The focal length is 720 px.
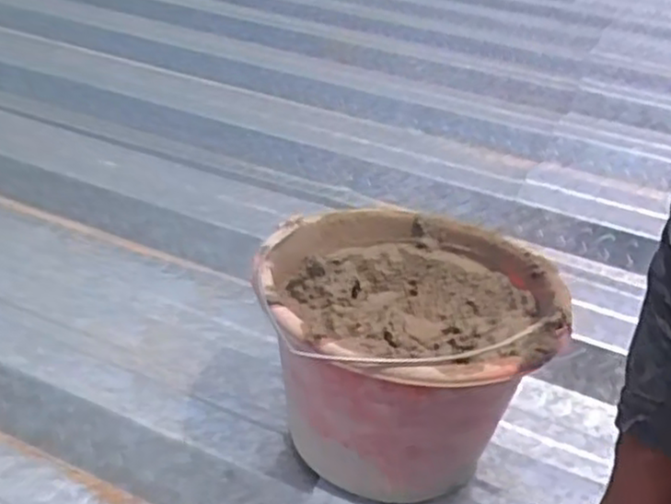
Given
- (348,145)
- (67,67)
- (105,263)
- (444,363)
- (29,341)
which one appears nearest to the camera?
(444,363)

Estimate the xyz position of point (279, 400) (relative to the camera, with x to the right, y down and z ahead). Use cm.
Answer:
(-5.0, 13.2, 64.3)

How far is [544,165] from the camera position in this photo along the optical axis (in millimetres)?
1268

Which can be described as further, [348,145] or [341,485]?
[348,145]

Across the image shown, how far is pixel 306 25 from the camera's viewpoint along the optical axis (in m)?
1.823

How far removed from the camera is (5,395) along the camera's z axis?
630 mm

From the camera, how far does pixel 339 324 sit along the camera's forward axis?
523mm

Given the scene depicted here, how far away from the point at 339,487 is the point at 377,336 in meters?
0.125

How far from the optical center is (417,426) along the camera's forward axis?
0.487 metres

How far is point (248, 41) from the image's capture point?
166.2 centimetres

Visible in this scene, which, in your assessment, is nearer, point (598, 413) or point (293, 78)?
point (598, 413)

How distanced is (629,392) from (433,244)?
0.320m

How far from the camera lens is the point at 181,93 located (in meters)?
1.323

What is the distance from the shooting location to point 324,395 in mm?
490

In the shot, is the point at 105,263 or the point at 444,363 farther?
the point at 105,263

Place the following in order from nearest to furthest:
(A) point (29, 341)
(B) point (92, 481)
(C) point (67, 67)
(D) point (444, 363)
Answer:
(D) point (444, 363) → (B) point (92, 481) → (A) point (29, 341) → (C) point (67, 67)

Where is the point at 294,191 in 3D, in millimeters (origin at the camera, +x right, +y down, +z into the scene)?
(-63, -92, 1097)

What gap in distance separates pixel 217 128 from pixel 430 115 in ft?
1.375

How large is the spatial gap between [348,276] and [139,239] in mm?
434

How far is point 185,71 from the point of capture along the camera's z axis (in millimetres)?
1497

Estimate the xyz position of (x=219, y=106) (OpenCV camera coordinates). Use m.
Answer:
(-0.204, -0.255, 1.268)

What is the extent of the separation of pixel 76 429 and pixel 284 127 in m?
0.732

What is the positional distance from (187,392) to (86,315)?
14.9cm
